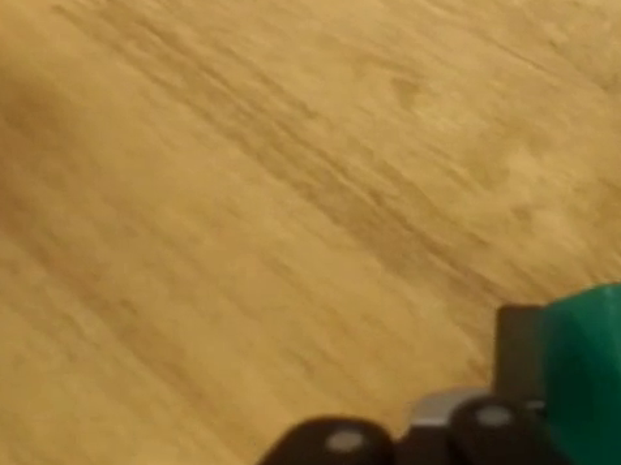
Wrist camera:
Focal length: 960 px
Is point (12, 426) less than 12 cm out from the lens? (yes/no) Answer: no
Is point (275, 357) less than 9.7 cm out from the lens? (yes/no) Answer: no
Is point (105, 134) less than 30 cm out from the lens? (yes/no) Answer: yes
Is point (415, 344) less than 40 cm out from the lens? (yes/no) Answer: yes
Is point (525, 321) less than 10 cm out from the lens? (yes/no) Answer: no
